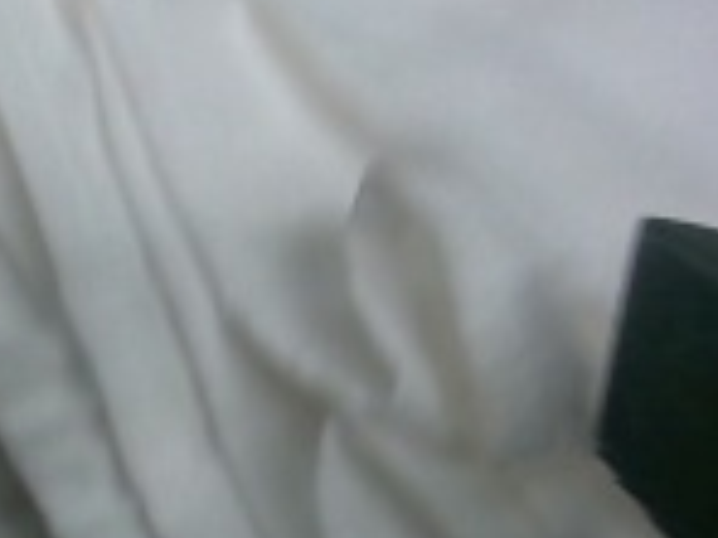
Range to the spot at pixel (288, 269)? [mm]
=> 109mm.
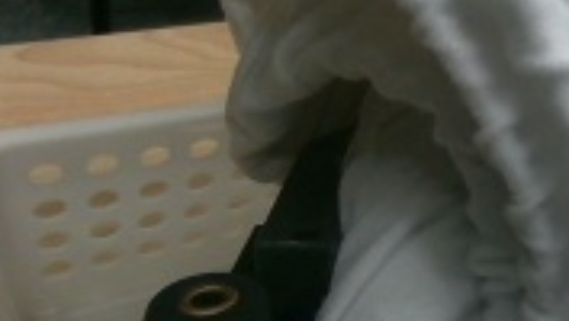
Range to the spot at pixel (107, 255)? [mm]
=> 248mm.
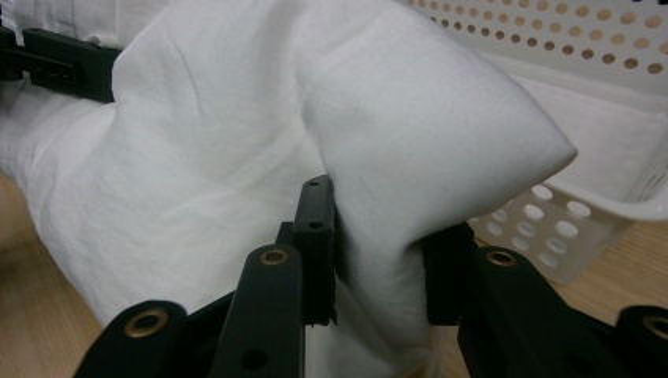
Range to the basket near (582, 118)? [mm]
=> 263mm.
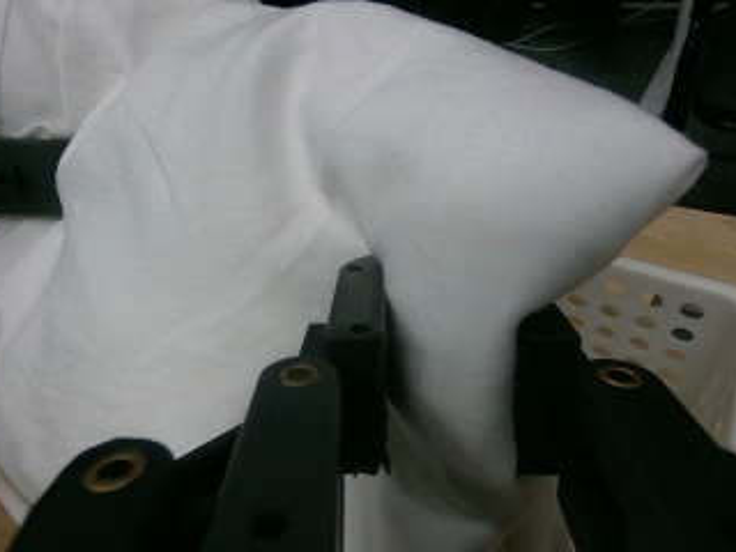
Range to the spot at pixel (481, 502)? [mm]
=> 87mm.
